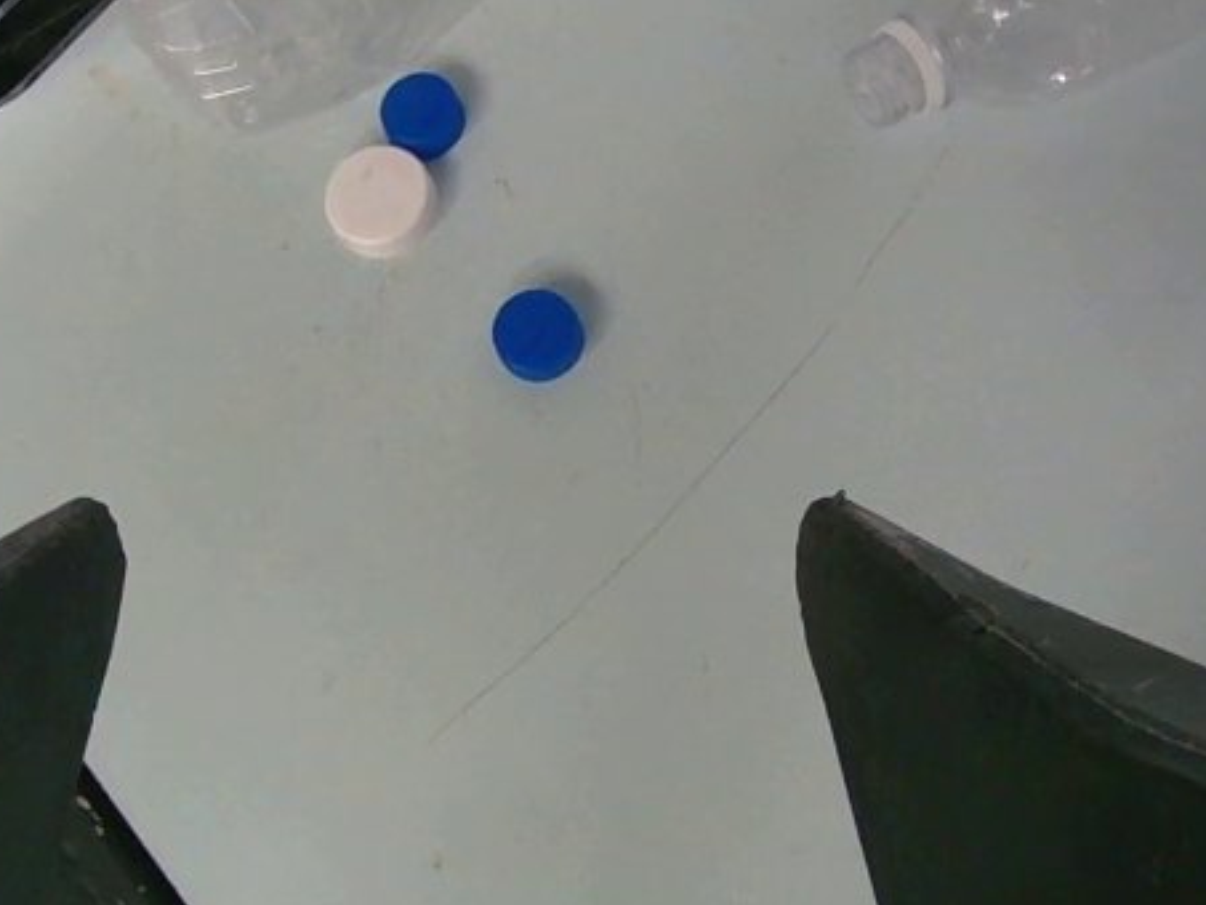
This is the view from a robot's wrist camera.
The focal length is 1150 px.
The white cap near (382, 198) should sit in the middle of the final image. Adding canvas is not allowed, only trimming: which side, right or left?
[A] left
[B] right
B
Which half of the photo would a careless crop have to discard to lose the white cap near (382, 198), right or left?
[A] left
[B] right
A
